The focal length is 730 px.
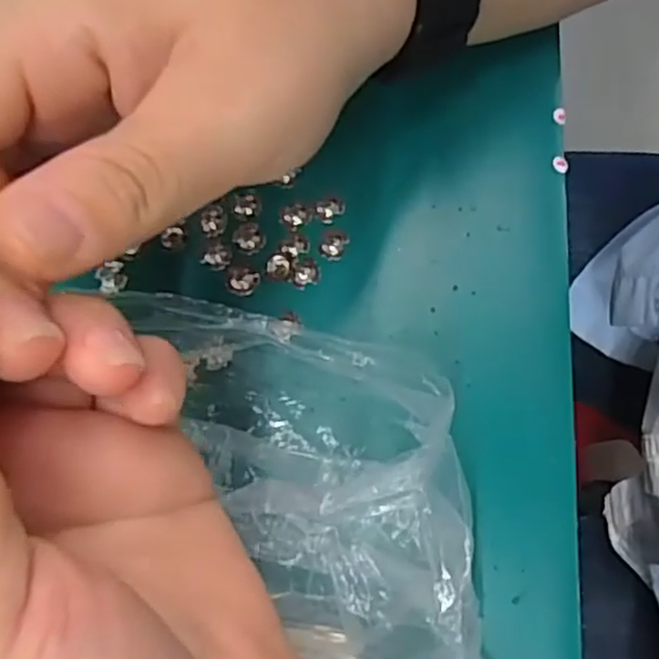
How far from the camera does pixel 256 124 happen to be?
0.16 metres

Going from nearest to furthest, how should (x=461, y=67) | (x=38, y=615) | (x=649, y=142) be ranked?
1. (x=38, y=615)
2. (x=461, y=67)
3. (x=649, y=142)

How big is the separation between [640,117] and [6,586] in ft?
3.02

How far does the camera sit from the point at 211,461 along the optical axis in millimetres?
209

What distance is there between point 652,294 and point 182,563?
0.21 meters

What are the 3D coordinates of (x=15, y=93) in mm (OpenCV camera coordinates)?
(-61, -47, 152)

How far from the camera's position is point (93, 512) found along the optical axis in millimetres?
153

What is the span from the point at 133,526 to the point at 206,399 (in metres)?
0.08

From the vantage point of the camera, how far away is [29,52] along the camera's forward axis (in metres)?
0.15

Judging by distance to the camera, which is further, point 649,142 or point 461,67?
point 649,142

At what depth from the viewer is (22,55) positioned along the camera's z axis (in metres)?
0.15

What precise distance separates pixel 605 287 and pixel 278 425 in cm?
28.5

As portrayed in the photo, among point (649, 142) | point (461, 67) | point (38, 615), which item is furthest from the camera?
point (649, 142)

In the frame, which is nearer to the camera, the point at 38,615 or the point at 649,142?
the point at 38,615

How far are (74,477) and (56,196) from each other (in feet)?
0.18

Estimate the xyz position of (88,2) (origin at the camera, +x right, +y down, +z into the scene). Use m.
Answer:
(-0.047, -0.064, 0.149)

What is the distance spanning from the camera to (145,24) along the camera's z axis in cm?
15.3

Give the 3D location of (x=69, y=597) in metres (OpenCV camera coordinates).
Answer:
(-0.040, 0.042, 0.121)

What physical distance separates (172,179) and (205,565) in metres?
0.08

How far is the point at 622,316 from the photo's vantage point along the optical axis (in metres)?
0.31

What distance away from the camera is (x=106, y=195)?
5.72 inches

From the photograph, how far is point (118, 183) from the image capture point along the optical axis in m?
0.15
